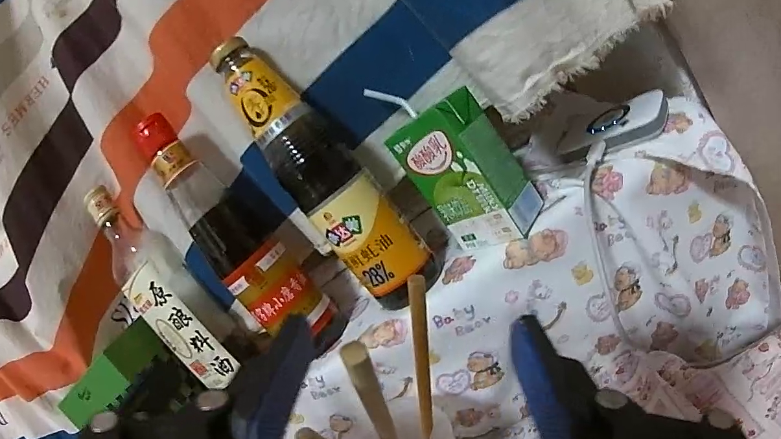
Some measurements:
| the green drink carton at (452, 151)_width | 7.0 cm |
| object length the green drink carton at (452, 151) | 10.7 cm |
